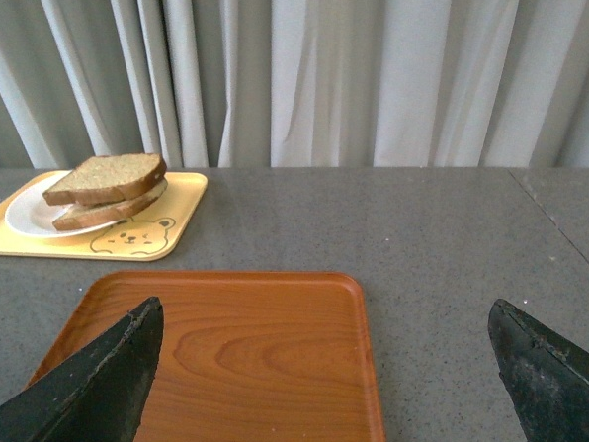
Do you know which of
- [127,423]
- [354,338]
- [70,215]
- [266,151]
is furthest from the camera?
[266,151]

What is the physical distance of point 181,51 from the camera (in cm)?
59.9

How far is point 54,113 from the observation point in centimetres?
70.6

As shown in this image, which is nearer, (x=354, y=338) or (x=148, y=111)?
(x=354, y=338)

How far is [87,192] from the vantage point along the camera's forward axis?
0.51 m

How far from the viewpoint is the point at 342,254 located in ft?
1.65

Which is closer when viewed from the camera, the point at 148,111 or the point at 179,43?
the point at 179,43

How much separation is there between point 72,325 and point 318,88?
0.46 metres

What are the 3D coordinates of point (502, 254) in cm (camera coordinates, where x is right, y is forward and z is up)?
(26.5, 49.8, -4.3)

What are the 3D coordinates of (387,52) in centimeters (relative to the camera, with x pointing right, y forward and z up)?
(14.2, 59.5, 25.5)

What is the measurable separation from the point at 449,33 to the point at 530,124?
0.21m

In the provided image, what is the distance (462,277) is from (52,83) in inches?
28.41

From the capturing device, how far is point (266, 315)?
1.369ft

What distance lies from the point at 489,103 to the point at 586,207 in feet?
0.70

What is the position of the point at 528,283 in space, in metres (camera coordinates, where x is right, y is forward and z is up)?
(0.272, 0.455, -0.073)

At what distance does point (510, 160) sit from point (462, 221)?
0.21m

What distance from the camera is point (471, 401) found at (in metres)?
0.34

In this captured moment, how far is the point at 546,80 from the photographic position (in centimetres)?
59.8

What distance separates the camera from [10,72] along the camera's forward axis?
0.63m

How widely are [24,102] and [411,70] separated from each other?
0.64 m

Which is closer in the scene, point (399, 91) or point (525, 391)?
point (525, 391)

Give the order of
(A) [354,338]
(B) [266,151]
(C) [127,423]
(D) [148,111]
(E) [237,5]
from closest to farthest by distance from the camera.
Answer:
(C) [127,423] → (A) [354,338] → (E) [237,5] → (D) [148,111] → (B) [266,151]

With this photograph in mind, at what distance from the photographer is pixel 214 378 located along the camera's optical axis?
1.165 feet
